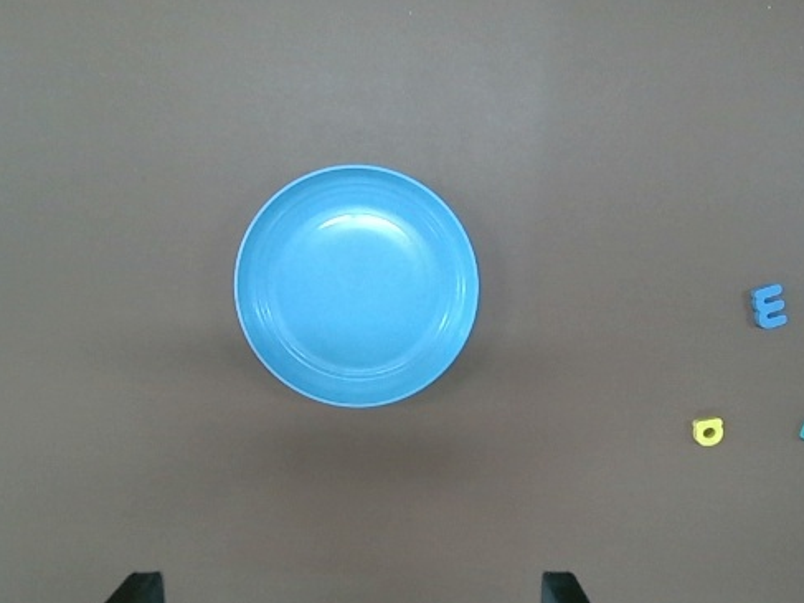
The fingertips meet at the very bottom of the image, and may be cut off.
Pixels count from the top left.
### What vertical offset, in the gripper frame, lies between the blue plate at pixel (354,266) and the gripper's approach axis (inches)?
3.7 up

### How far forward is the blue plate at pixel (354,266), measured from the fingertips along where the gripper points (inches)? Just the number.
14.8

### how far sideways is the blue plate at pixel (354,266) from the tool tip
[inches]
0.9 to the left

